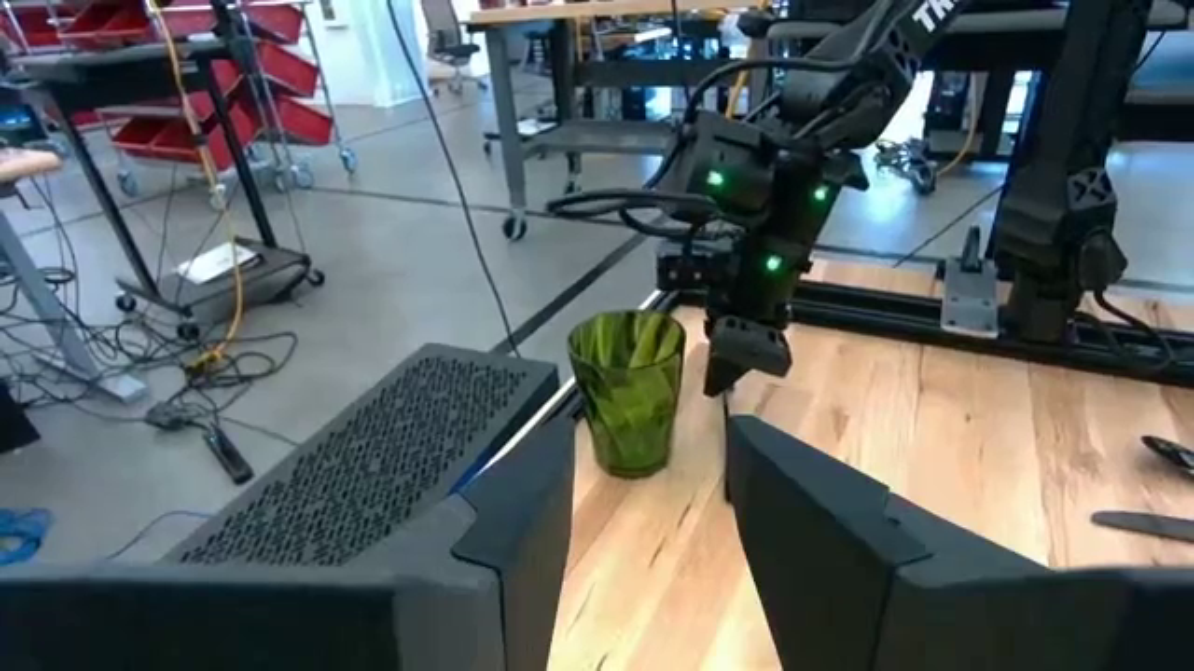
width of the green cup seen at [627, 343]	72 mm
the green cup seen at [627, 343] len	133 mm
estimated depth of the green cup seen at [627, 343]	494 mm
